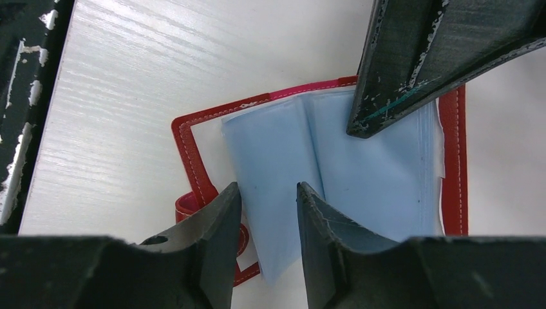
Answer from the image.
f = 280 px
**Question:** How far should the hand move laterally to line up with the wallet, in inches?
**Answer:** From here, 1.5 inches left.

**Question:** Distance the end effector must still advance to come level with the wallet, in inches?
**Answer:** Estimated 0.9 inches.

